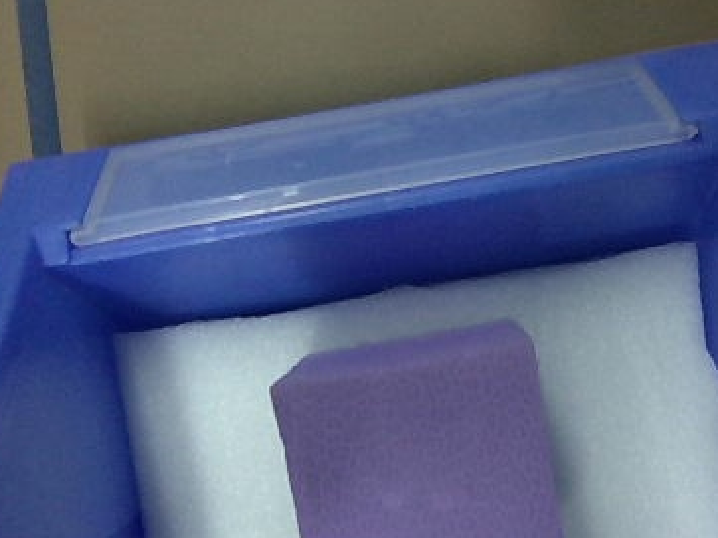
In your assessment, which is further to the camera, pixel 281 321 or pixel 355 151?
pixel 281 321

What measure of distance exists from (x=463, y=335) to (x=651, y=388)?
60 mm

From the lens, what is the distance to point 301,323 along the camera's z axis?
26.2 centimetres

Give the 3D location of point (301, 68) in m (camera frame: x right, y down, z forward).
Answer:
(-0.018, -0.065, 0.302)

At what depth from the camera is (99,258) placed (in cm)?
23.4

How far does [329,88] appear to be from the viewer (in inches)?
11.84

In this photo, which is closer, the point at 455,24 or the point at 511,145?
the point at 511,145

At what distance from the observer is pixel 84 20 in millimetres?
308

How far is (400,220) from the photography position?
232mm

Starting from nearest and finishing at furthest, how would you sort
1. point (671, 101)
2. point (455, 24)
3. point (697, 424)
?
point (671, 101)
point (697, 424)
point (455, 24)

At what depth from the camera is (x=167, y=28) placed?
30.6cm

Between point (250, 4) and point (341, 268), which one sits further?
point (250, 4)

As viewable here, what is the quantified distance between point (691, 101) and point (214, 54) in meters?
0.15

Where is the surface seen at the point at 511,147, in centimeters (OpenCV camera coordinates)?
(3.8, -3.0, 22.9)

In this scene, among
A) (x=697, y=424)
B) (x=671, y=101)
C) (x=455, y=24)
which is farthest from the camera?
(x=455, y=24)

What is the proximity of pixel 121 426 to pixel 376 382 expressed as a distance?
3.54 inches

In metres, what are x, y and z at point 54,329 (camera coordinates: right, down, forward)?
(-0.075, 0.015, 0.233)

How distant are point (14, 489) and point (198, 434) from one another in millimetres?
67

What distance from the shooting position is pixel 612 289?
25.4 centimetres

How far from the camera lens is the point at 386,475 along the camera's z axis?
20.7 cm

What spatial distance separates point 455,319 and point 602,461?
0.189 ft

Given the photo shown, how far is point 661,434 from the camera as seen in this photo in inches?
9.84

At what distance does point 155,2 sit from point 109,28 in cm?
1.7
